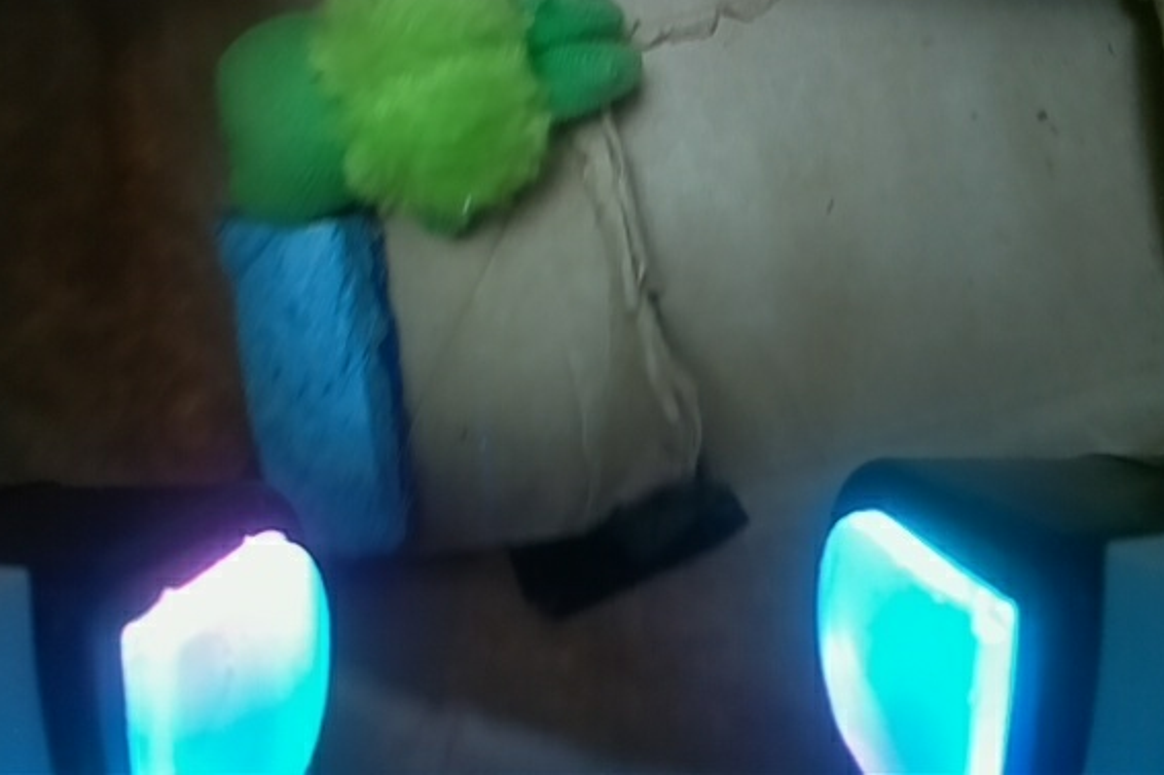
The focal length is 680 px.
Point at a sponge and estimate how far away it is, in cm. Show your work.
Location: (317, 383)
Edges: (299, 229), (349, 556)
Apparent size = √((349 − 299)² + (556 − 229)²) = 331 px
Physical size ≈ 7.3 cm
Depth = focal length × physical size ÷ apparent size = 680 × 7.3 ÷ 331 = 15.0 cm
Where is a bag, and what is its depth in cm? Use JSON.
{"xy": [897, 262], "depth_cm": 14.2}
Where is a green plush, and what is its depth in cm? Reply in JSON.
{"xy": [424, 95], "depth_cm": 11.6}
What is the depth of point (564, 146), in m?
0.149
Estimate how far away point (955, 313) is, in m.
0.139
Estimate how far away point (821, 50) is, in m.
0.144
